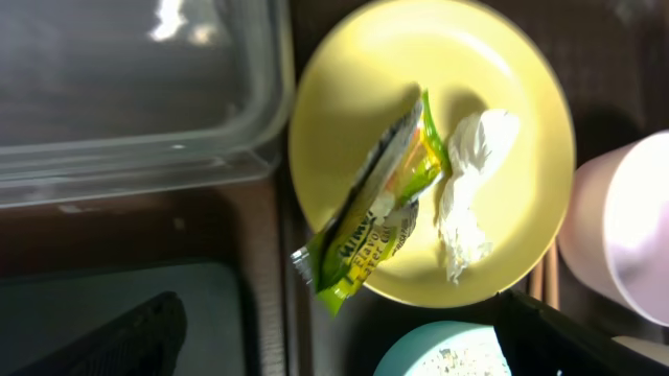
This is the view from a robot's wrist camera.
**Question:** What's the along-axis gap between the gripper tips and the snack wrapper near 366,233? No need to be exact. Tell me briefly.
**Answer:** About 3 inches along the axis.

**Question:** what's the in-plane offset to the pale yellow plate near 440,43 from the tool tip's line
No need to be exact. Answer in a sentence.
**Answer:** You'd go 3 inches to the right and 2 inches up.

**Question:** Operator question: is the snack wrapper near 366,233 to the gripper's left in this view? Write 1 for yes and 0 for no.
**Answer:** 0

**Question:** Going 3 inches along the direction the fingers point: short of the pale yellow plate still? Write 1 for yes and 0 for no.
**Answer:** 1

